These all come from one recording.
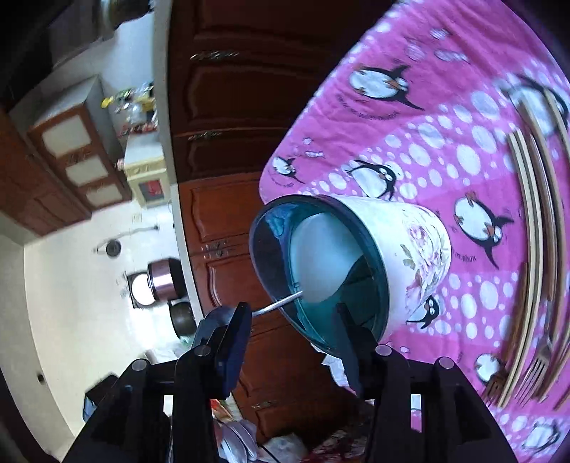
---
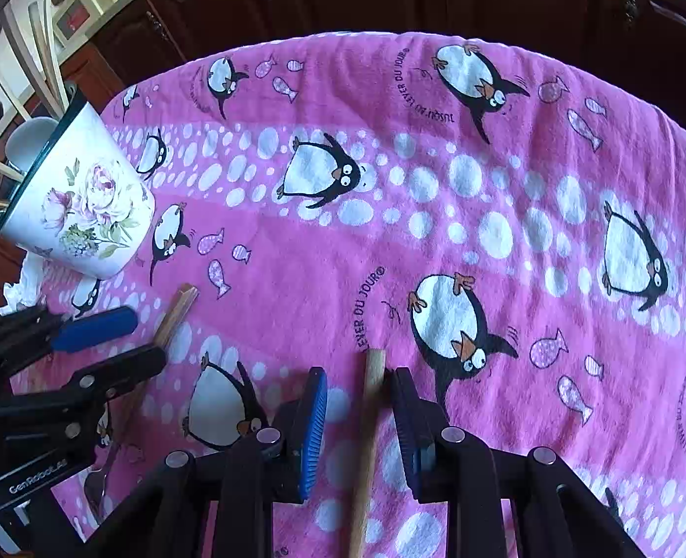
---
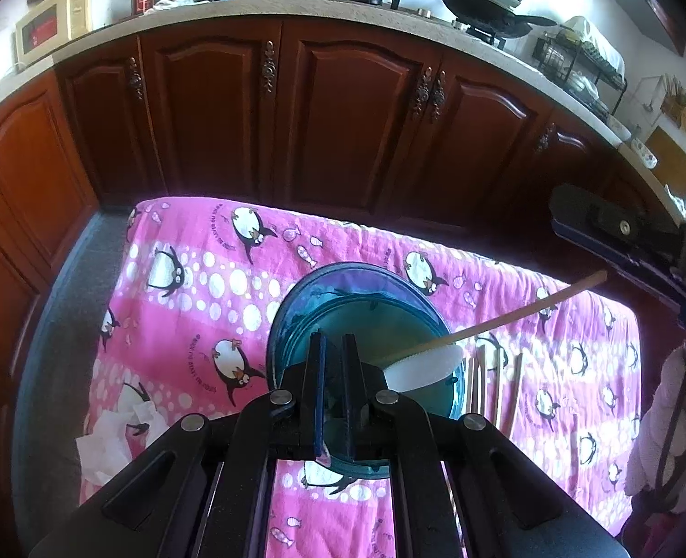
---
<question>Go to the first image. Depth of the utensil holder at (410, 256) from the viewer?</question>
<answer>113 millimeters.</answer>
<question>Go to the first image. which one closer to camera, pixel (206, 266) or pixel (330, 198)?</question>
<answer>Pixel (330, 198).</answer>
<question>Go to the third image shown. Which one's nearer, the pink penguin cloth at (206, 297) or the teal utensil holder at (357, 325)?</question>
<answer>The teal utensil holder.</answer>
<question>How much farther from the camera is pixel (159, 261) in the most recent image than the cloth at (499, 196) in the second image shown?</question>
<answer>121 millimeters.</answer>
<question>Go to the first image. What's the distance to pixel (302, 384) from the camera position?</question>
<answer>1099 millimeters.</answer>
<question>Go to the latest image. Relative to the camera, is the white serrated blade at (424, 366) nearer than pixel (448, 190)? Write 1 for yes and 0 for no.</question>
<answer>1</answer>
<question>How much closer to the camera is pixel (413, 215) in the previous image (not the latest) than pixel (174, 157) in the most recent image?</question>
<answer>595 millimeters.</answer>
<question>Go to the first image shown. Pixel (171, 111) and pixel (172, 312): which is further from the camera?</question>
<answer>Pixel (172, 312).</answer>
